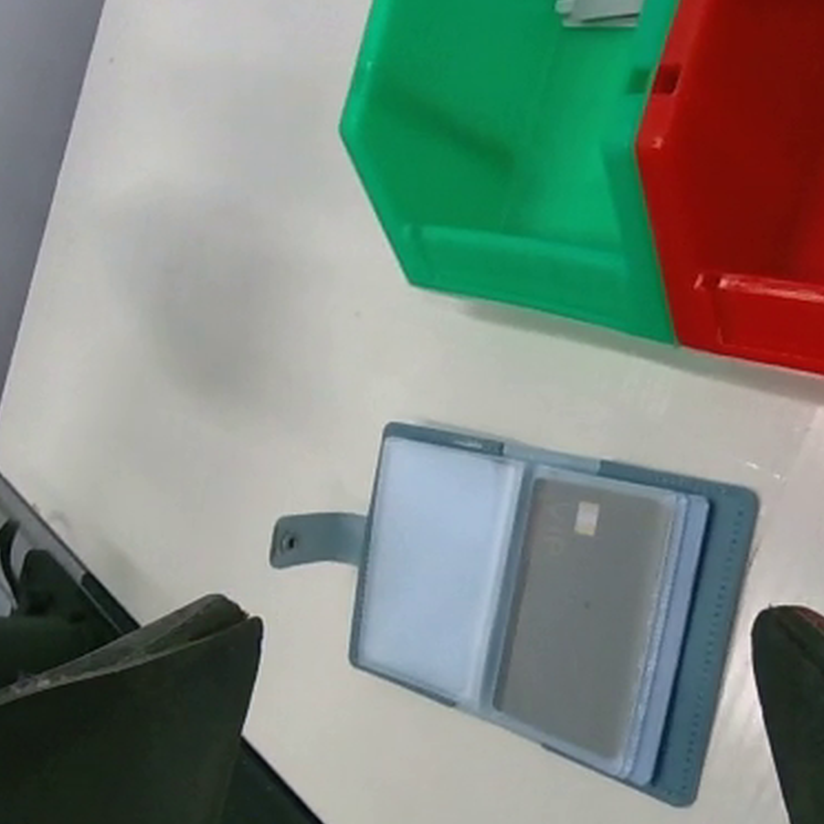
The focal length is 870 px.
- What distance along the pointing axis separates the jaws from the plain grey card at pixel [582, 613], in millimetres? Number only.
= 79
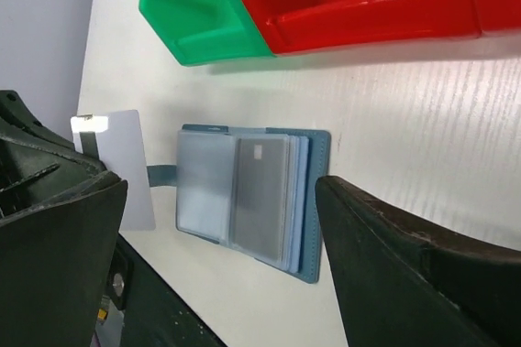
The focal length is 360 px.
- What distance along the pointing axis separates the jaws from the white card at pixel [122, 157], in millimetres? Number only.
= 68
